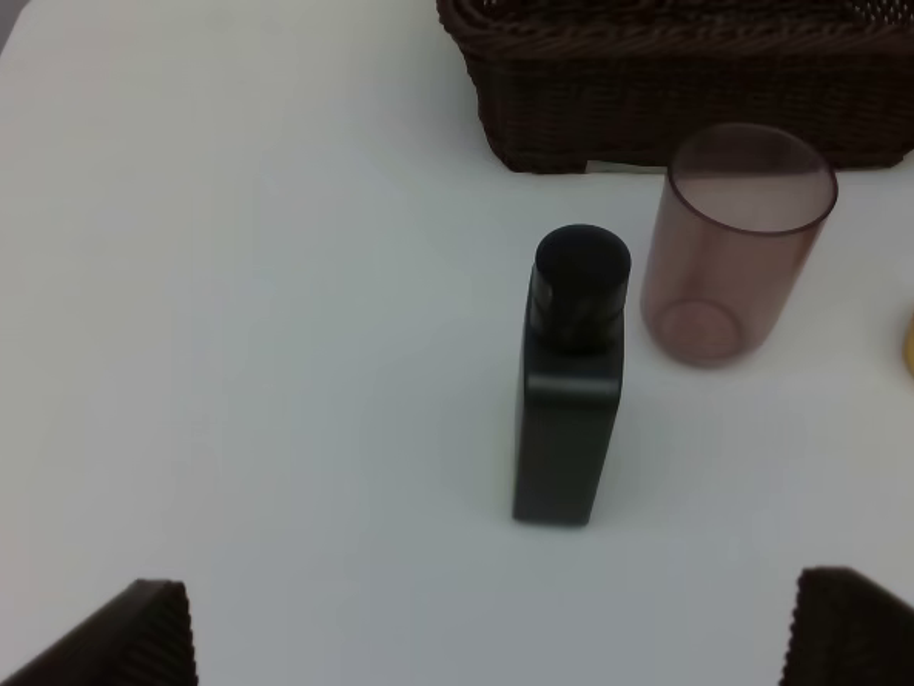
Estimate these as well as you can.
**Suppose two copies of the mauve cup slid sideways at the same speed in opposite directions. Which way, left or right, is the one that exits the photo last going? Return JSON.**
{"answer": "left"}

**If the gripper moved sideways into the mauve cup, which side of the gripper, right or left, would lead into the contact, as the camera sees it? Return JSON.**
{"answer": "right"}

